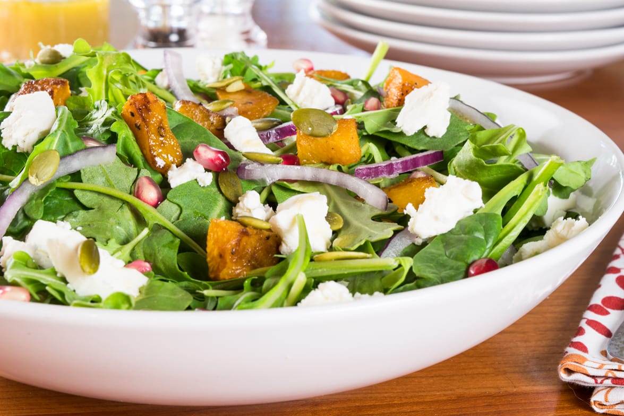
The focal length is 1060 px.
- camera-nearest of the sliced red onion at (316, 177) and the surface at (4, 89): The sliced red onion at (316, 177).
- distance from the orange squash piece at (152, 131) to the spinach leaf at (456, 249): 10.2 centimeters.
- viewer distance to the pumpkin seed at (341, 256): 29.5 centimeters.
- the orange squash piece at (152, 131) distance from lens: 33.1 centimeters.
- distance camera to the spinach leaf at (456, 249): 30.3 centimeters.
